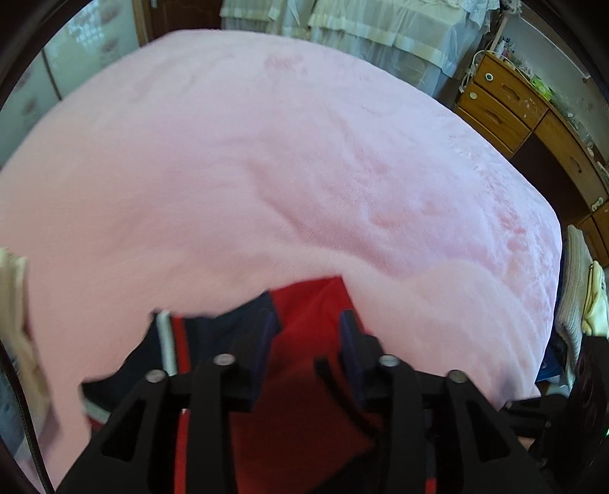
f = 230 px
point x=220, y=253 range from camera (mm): 192
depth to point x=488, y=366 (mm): 163
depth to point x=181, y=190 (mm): 214
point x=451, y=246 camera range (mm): 216
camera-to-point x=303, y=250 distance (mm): 201
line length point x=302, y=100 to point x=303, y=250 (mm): 242
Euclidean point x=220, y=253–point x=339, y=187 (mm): 132
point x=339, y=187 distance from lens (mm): 229
